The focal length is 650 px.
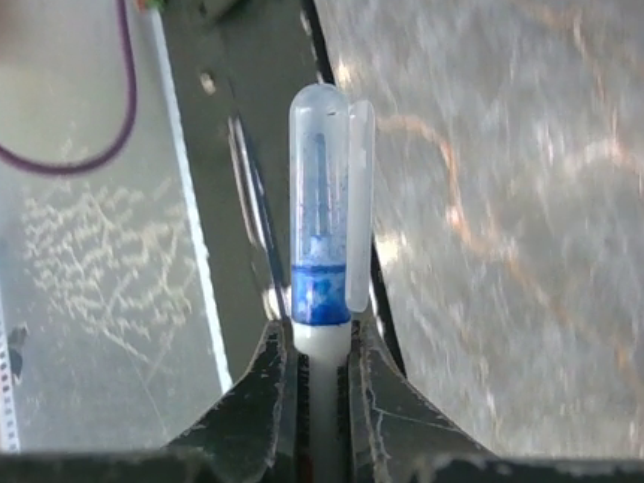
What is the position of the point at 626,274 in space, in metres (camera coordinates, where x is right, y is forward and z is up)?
(0.100, 0.208, -0.011)

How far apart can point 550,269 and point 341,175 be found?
0.136m

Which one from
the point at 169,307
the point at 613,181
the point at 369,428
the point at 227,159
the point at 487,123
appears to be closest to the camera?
the point at 369,428

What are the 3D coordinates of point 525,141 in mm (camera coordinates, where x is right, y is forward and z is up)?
(74, 235, 36)

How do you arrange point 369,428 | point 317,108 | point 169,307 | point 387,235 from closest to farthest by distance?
point 369,428 → point 317,108 → point 387,235 → point 169,307

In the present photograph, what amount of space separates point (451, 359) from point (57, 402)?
393 millimetres

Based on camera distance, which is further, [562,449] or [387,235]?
[387,235]

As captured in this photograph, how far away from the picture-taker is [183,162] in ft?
1.287

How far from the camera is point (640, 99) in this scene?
0.205 m

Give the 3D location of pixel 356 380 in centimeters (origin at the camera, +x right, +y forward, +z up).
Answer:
(0.6, 10.3, -2.2)

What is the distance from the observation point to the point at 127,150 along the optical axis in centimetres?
44.4

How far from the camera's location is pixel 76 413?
0.501 metres

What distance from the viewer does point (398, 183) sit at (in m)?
0.277

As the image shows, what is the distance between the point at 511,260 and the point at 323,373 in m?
0.148

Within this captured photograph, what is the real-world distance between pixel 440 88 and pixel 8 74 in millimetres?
497

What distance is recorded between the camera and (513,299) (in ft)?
0.778

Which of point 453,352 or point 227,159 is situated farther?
point 227,159

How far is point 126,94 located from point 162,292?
140 mm

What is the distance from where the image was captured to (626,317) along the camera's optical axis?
20.8 centimetres

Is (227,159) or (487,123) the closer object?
(487,123)

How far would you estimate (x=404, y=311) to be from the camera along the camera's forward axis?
10.82 inches

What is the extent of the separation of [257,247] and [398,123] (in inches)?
4.20

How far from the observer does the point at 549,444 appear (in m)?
0.226
